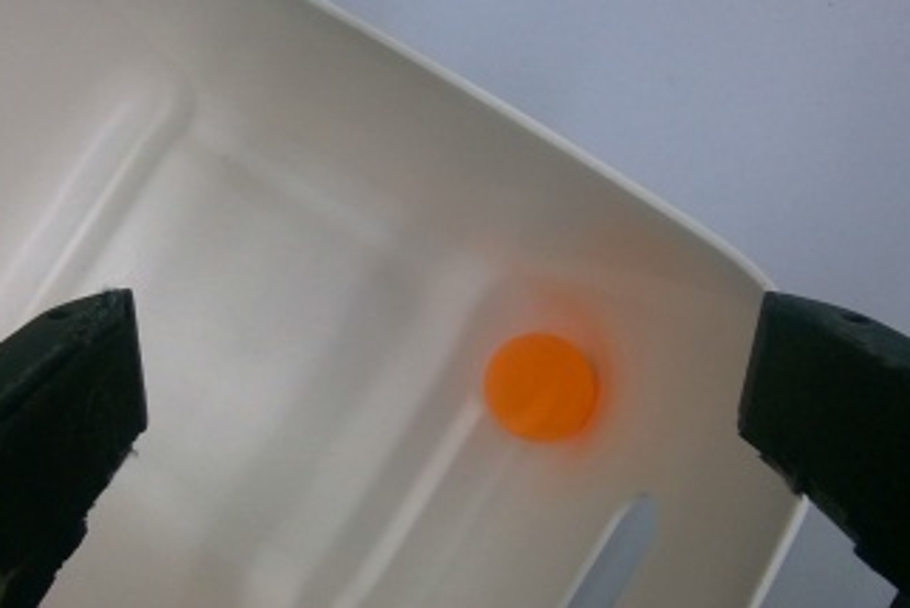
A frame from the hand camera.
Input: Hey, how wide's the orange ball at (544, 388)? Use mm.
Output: 47 mm.
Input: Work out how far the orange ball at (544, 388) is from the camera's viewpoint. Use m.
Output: 0.247 m.
